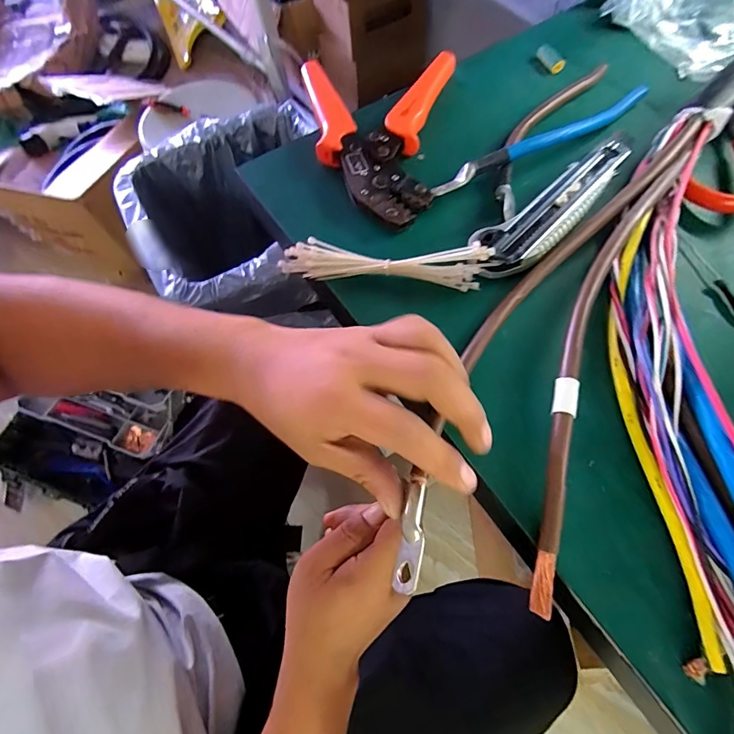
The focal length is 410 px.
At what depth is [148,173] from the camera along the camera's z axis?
79.2cm

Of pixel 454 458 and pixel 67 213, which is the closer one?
pixel 454 458

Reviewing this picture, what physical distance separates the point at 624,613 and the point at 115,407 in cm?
107.8

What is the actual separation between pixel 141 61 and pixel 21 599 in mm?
2233

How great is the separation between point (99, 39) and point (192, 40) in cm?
36.0

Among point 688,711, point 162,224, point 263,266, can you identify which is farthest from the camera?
point 162,224

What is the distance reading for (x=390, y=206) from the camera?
0.291 m

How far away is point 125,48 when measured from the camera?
1.755 metres

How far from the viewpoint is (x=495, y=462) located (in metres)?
0.231

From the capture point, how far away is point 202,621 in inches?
13.73

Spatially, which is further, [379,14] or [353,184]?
[379,14]

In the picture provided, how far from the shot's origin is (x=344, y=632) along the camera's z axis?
24.5 centimetres

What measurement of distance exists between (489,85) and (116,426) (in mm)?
1009

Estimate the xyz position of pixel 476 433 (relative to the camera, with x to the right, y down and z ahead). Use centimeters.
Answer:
(5.2, 3.2, 19.4)

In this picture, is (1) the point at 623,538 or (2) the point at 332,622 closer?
(1) the point at 623,538

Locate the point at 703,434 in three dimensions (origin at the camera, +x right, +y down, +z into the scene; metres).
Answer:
(0.169, 0.034, 0.206)

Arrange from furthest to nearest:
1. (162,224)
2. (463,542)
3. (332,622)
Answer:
(463,542) → (162,224) → (332,622)

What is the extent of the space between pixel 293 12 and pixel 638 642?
1762 mm

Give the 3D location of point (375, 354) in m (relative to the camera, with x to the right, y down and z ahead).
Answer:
(0.004, -0.006, 0.196)

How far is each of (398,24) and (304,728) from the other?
5.209 feet

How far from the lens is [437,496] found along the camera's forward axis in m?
0.979

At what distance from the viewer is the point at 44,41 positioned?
1.636 meters

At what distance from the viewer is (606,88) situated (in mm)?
351
